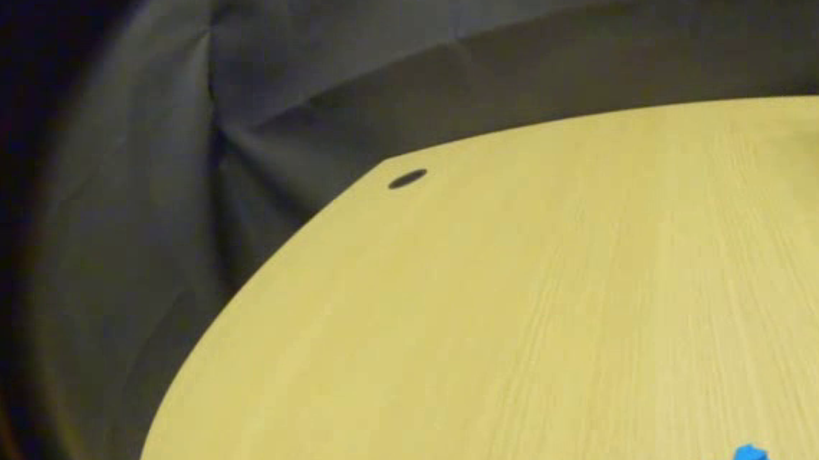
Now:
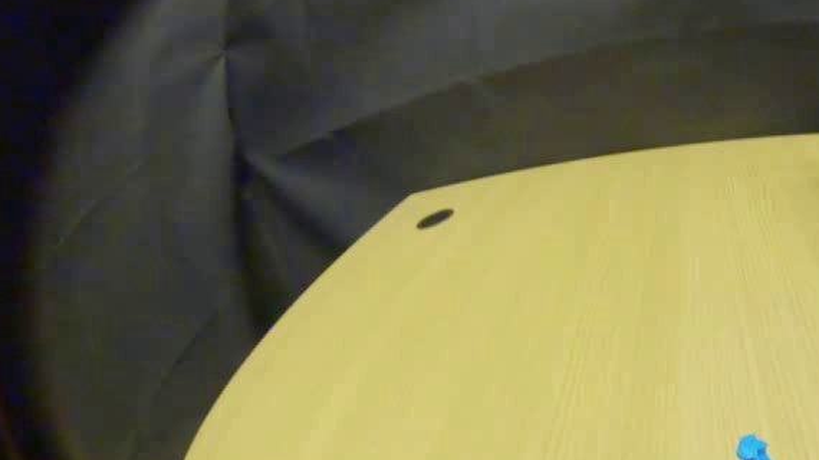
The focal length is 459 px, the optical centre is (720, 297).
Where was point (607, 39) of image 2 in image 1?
[589, 1]
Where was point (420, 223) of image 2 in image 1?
[392, 184]
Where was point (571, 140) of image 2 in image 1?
[549, 102]
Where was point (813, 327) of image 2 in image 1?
[801, 269]
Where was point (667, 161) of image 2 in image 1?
[647, 122]
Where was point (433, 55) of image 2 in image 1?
[414, 19]
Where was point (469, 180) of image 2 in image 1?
[444, 142]
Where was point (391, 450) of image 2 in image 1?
[344, 404]
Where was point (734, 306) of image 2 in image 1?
[716, 250]
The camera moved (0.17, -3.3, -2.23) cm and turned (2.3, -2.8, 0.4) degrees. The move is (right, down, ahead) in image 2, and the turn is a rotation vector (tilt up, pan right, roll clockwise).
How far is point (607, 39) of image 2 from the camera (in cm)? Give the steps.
Match in image 1: (589, 1)
Lens distortion: too large to triangulate
Estimated depth: about 60.0 cm
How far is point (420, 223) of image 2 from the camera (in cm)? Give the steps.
Match in image 1: (392, 184)
Lens distortion: too large to triangulate
Estimated depth: about 58.7 cm
